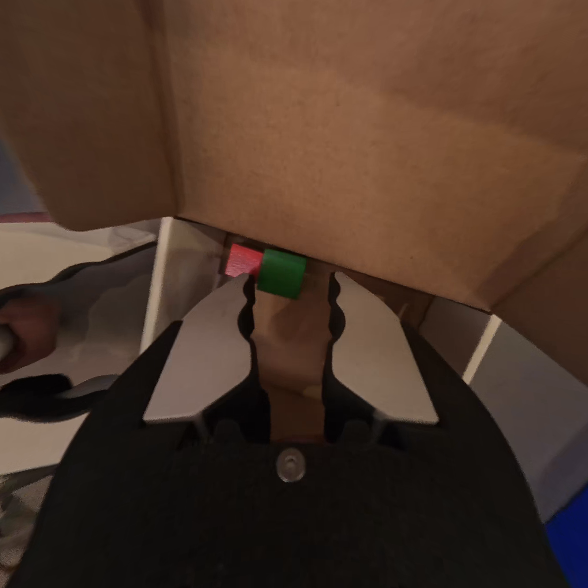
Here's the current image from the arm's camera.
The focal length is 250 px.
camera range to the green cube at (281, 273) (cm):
14
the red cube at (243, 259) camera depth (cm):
15
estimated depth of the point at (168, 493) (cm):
5
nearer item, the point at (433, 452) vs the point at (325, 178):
point at (433, 452)
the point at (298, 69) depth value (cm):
7
